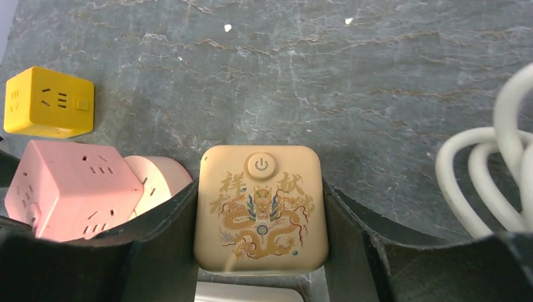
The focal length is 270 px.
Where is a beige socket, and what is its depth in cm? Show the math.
Pixel: (261, 233)
Edges: (261, 146), (261, 274)
Size in pixels = 274 - 146 = 128 px
Actual size ≈ 4.9 cm
Distance from the camera = focal length · actual size / size in pixels = 270 · 4.9 / 128 = 10.3 cm
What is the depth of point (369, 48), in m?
0.164
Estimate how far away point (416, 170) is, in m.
0.146
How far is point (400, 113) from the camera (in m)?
0.153
